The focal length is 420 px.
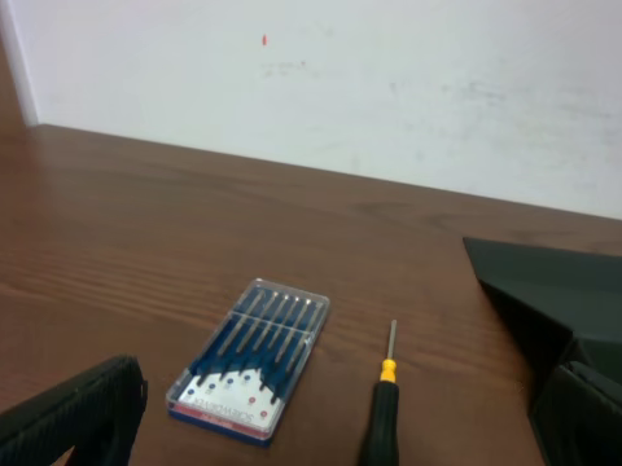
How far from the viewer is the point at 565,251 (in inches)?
18.36

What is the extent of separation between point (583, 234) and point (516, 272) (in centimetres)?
16.3

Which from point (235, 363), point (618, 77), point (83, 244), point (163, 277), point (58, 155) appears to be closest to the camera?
point (235, 363)

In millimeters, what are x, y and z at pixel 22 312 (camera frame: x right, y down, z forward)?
(-221, 62, 344)

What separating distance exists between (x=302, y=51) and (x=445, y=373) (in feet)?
1.410

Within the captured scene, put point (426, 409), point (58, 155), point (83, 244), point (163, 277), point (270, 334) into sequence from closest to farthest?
point (426, 409)
point (270, 334)
point (163, 277)
point (83, 244)
point (58, 155)

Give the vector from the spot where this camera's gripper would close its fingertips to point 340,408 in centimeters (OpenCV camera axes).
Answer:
(1.2, 8.5, 18.7)

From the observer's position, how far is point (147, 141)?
668mm

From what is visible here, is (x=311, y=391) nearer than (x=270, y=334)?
Yes

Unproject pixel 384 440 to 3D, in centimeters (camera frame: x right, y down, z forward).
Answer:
(4.4, 12.5, 24.9)

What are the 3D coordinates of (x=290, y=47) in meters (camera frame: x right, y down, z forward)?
(-0.025, -0.240, 0.548)

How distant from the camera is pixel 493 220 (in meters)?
0.523

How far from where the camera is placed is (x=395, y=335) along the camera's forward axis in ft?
1.124

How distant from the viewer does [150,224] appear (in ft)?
1.537

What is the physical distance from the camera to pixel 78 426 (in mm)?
78

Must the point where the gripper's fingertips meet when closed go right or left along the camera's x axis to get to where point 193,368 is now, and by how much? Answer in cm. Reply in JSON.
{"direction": "left", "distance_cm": 8.9}

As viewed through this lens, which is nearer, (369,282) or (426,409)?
(426,409)

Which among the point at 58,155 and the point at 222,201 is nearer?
the point at 222,201

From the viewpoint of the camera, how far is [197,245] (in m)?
0.440

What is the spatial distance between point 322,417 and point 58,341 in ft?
0.654

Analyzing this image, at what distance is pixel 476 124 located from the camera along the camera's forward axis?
53.8 centimetres

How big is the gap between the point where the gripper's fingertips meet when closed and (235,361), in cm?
22.9

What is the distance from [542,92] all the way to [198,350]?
49.0 cm

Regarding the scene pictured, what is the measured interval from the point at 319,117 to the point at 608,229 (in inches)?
16.52

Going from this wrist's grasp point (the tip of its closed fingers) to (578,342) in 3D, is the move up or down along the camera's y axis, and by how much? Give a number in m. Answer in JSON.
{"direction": "down", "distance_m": 0.033}

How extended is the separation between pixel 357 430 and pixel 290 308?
0.118 meters

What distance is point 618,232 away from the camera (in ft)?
1.707
